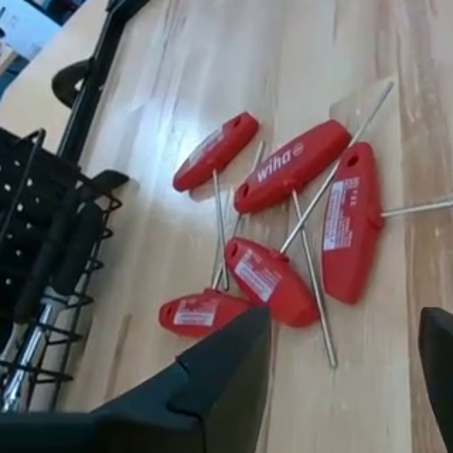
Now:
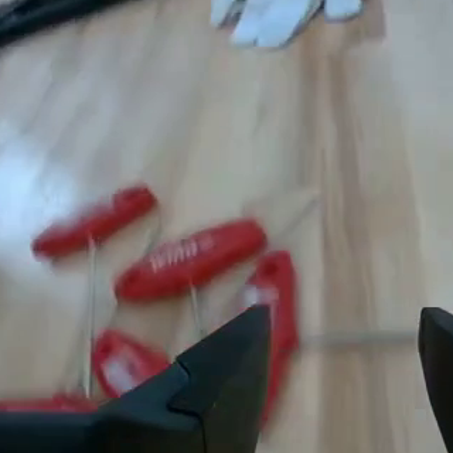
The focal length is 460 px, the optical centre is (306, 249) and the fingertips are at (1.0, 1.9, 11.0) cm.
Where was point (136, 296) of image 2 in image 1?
[250, 207]
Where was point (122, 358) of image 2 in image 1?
[246, 259]
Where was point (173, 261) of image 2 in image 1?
[274, 172]
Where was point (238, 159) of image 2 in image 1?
[322, 66]
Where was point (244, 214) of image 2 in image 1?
[331, 116]
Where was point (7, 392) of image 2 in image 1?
[176, 293]
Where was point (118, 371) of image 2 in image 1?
[244, 269]
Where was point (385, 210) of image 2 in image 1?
out of view
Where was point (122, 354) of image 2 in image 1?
[245, 255]
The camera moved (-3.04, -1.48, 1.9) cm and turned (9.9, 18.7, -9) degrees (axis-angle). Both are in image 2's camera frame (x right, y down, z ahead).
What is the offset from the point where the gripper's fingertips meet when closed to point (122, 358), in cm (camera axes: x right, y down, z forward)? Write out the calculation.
Match in image 1: (246, 259)
Lens distortion: small
With the camera's turn undone = (246, 259) rotated by (-9.9, -18.7, 9) degrees = (70, 322)
Shift in x = 70 - 122 = -52 px
Pixels from centre = 70 - 306 = -236 px
Depth = (focal length × move right - pixels from centre × move ahead) / shift = (460 × (-3.04) - (-236) × 1.9) / (-52) = (-1398.4 - (-448.4)) / (-52) = -950 / (-52) = 18.3 cm
Right of the camera = (x - centre x) × depth / focal length = (122 - 306) × 18.3 / 460 = -7.3 cm
Down from the camera = (y - centre y) × depth / focal length = (358 - 249) × 18.3 / 460 = 4.3 cm
Offset = (right, down, depth) - fingertips = (-7.3, 4.3, 18.3) - (1.0, 1.9, 11.0) = (-8.3, 2.4, 7.3) cm
Would closing now pinch that exact spot? no
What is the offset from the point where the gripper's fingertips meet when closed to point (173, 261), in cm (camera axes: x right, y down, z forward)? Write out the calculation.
Match in image 1: (274, 172)
Lens distortion: small
With the camera's turn undone = (274, 172) rotated by (-9.9, -18.7, 9) degrees = (123, 233)
Shift in x = 123 - 173 = -50 px
Pixels from centre = 123 - 306 = -183 px
Depth = (focal length × move right - pixels from centre × move ahead) / shift = (460 × (-3.04) - (-183) × 1.9) / (-50) = (-1398.4 - (-347.7)) / (-50) = -1050.7 / (-50) = 21.0 cm
Right of the camera = (x - centre x) × depth / focal length = (173 - 306) × 21.0 / 460 = -6.1 cm
Down from the camera = (y - centre y) × depth / focal length = (261 - 249) × 21.0 / 460 = 0.5 cm
Offset = (right, down, depth) - fingertips = (-6.1, 0.5, 21.0) - (1.0, 1.9, 11.0) = (-7.1, -1.4, 10.0) cm
Would closing now pinch that exact spot? no
